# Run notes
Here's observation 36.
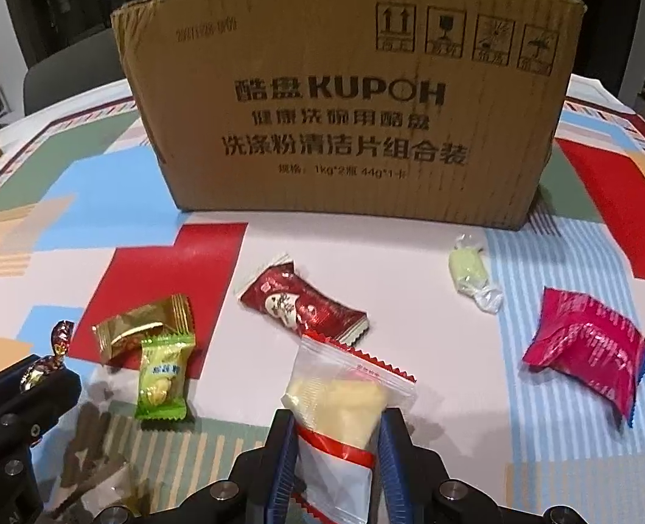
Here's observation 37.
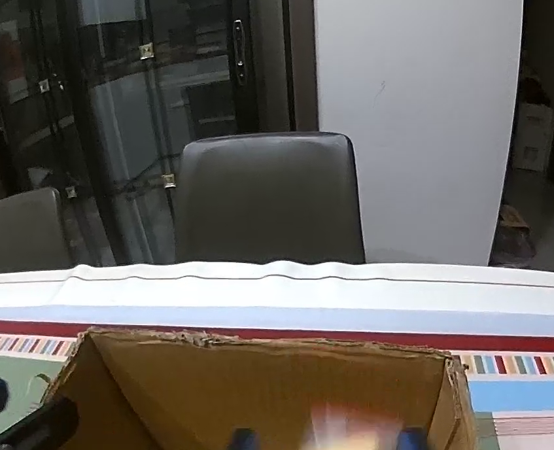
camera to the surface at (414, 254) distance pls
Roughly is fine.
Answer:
136 cm
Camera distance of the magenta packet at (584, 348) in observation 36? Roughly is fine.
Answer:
13 cm
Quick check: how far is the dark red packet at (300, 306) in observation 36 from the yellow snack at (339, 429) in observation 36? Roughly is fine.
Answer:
7 cm
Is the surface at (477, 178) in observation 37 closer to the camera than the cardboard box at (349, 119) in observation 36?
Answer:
no
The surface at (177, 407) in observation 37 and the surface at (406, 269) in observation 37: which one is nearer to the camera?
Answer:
the surface at (177, 407) in observation 37
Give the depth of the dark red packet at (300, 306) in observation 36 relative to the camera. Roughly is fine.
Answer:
17 cm
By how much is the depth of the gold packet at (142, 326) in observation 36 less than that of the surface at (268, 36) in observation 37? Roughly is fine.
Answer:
103 cm
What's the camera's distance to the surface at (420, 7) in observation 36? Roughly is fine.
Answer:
13 cm
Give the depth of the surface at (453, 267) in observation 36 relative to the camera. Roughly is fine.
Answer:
19 cm
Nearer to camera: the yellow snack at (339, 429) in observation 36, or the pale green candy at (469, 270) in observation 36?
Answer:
the yellow snack
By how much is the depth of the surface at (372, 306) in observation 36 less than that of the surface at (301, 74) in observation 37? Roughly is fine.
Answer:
98 cm
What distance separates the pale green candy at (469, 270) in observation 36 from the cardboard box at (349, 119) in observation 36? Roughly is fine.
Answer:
10 cm
